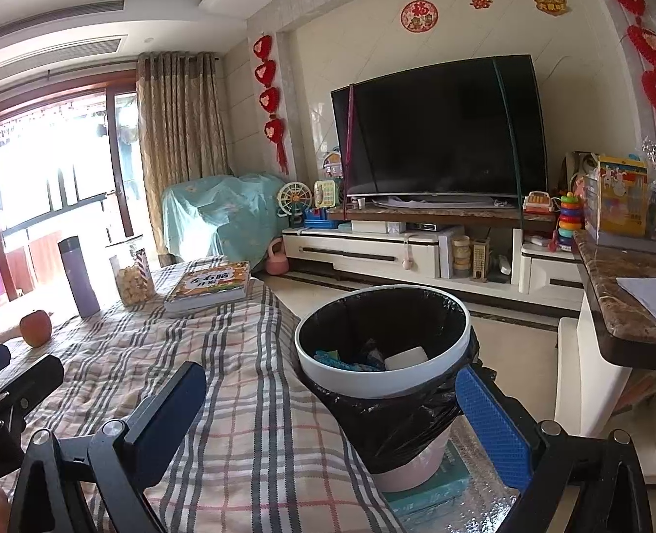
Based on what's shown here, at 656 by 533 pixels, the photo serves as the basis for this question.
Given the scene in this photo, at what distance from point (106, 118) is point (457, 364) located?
10.299 feet

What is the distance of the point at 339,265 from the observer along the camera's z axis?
72.26 inches

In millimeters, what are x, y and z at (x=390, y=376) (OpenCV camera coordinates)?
(53, 93, 239)

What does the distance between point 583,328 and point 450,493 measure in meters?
0.73

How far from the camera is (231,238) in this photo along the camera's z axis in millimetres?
1916

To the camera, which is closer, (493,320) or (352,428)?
(352,428)

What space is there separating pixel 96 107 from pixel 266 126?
2.12 meters

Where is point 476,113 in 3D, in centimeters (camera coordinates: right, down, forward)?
(69.2, -72.5, 115.3)

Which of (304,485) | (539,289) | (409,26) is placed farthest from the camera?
(409,26)

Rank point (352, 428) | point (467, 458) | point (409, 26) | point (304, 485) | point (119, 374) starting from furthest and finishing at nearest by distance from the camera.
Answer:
point (409, 26) > point (467, 458) > point (119, 374) > point (352, 428) > point (304, 485)

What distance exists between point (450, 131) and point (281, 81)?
1434mm

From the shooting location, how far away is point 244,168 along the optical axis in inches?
109.98

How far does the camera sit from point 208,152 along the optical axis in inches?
104.47

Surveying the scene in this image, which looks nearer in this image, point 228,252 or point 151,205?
point 228,252

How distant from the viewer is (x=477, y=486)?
36.5 cm

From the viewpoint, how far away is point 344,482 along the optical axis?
0.18m

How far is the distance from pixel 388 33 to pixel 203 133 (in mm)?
1949

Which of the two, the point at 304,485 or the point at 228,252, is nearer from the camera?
the point at 304,485

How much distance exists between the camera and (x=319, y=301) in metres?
1.67

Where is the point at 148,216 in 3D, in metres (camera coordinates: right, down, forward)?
(-1.641, -0.468, 2.369)

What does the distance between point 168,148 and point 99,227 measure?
178.8 centimetres

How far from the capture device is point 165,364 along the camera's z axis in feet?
1.12

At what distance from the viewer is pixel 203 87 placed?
7.992ft
